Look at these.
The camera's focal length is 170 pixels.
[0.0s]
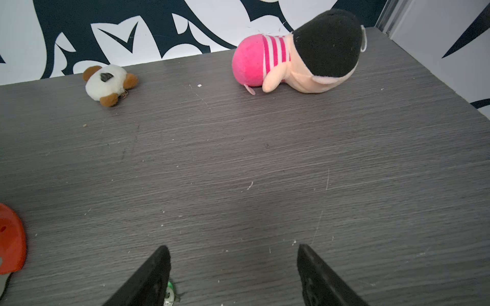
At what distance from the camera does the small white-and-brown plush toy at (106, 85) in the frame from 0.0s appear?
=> 0.302 m
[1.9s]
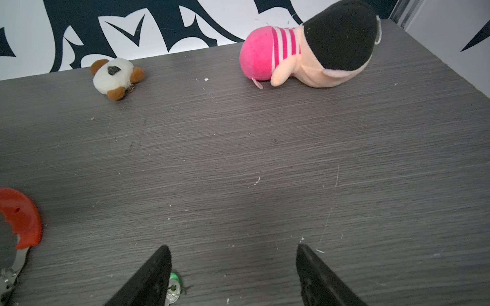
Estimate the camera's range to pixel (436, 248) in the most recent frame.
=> 0.158 m
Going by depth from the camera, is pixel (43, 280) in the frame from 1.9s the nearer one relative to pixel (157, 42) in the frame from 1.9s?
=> Yes
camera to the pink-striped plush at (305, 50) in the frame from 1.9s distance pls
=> 0.236 m
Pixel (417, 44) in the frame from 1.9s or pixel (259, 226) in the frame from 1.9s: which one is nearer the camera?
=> Pixel (259, 226) in the frame from 1.9s
